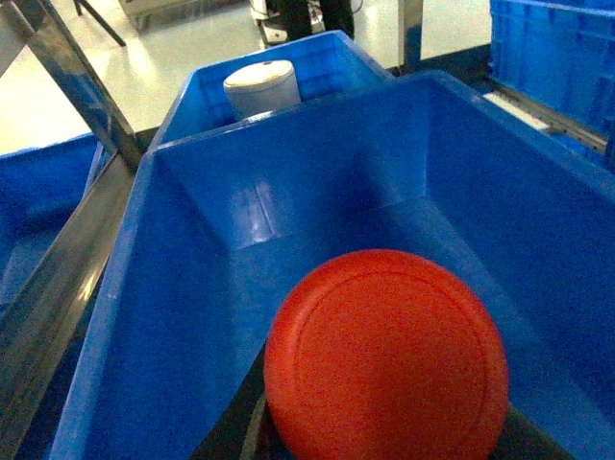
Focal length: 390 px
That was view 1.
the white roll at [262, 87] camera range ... 0.726 m.
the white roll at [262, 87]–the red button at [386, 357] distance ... 0.740 m.
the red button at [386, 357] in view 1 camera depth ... 0.061 m.
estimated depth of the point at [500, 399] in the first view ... 0.060 m.
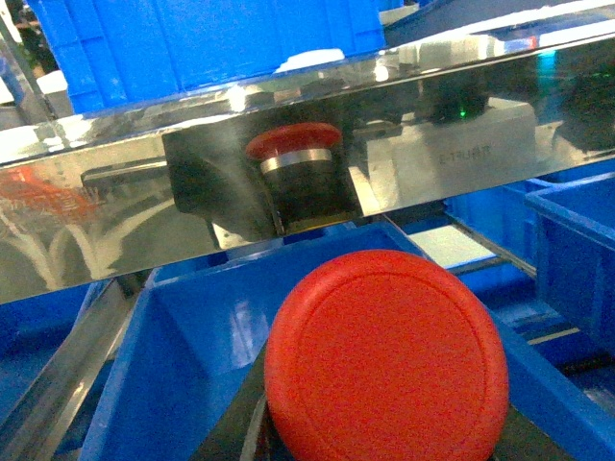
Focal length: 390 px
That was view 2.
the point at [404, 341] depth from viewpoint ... 0.064 m.
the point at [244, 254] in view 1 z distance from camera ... 0.528 m.
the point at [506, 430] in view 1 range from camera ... 0.061 m.
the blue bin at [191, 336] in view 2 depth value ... 0.557 m.
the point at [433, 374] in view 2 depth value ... 0.063 m.
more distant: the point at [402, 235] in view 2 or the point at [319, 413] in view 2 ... The point at [402, 235] in view 2.
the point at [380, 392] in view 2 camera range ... 0.062 m.
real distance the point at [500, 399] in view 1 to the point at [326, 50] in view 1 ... 0.863 m.
